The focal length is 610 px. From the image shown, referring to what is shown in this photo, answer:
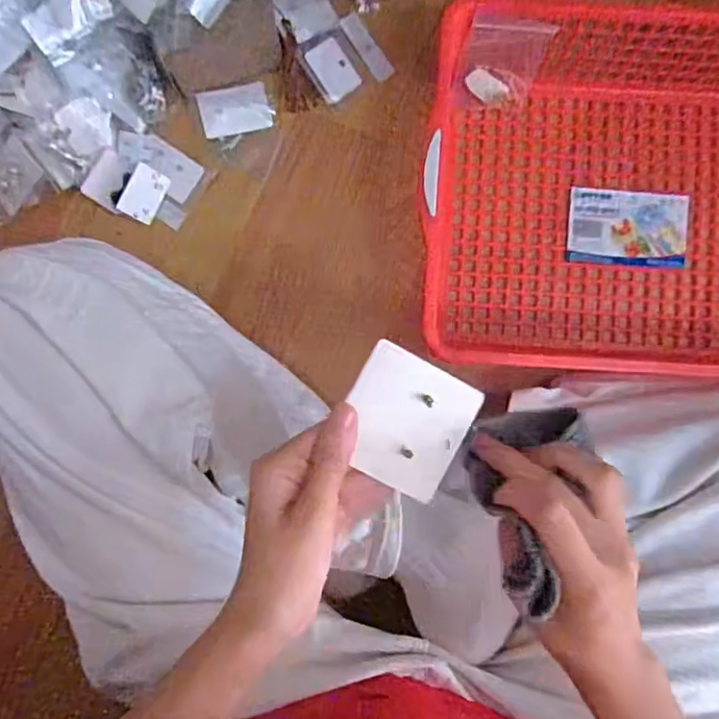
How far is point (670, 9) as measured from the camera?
585 mm

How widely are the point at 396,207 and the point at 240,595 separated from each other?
37.0 cm

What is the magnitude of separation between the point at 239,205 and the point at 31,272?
0.221 metres

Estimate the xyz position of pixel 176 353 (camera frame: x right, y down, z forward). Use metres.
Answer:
(-0.124, -0.004, 0.408)

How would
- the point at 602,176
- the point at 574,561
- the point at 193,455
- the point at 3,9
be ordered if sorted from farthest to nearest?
the point at 602,176 > the point at 3,9 > the point at 193,455 > the point at 574,561

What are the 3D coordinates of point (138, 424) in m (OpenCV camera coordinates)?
(-0.148, 0.044, 0.401)

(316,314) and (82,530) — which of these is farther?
(316,314)

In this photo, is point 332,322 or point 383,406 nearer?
point 383,406

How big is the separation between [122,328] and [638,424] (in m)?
0.397

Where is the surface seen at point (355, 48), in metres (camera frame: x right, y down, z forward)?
(-0.004, -0.296, 0.579)

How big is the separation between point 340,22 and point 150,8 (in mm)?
176

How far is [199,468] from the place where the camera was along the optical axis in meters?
0.415

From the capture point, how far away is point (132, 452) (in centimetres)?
40.3

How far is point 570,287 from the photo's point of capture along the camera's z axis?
0.579 meters

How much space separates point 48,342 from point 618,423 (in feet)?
1.411

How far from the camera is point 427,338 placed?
0.483m

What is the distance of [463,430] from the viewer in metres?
0.343

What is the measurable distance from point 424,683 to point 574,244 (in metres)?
0.396

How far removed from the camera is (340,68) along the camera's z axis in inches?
22.66

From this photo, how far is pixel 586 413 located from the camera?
51.2 centimetres

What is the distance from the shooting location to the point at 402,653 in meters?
0.440

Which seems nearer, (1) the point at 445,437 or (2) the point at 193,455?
(1) the point at 445,437

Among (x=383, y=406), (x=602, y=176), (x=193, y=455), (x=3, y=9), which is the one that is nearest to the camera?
(x=383, y=406)
